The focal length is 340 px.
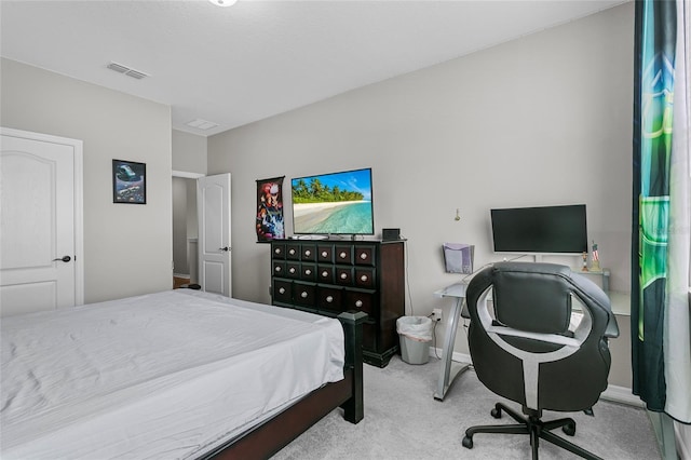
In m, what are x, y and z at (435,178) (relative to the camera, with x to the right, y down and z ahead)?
(0.88, -0.50, 3.32)

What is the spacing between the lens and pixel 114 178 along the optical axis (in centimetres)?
385

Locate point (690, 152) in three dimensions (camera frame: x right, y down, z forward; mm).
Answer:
(1655, -370, 1629)

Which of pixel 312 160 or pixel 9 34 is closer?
pixel 9 34

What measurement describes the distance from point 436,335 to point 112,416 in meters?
2.82

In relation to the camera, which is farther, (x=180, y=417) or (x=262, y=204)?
(x=262, y=204)

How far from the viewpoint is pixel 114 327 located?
2020 millimetres

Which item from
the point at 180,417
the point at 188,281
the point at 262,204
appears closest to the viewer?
the point at 180,417

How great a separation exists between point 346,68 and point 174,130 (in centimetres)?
319

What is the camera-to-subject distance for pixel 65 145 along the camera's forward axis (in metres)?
3.46

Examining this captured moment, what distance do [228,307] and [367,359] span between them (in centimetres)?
144

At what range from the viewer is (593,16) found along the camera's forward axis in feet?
8.38

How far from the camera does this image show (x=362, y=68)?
338cm

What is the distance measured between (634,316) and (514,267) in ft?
3.09

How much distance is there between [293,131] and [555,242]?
3.31 meters

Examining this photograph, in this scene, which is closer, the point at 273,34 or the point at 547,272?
the point at 547,272

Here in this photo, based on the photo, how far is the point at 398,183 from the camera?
11.7 ft

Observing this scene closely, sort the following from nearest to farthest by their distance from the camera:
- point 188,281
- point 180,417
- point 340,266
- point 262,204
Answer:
point 180,417 < point 340,266 < point 262,204 < point 188,281

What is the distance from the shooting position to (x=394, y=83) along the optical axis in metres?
3.58

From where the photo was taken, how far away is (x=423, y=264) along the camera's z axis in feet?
11.1

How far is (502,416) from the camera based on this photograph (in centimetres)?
222

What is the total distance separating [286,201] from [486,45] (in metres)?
2.87

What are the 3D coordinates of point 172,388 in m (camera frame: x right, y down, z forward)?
(-0.62, 0.56, 1.21)
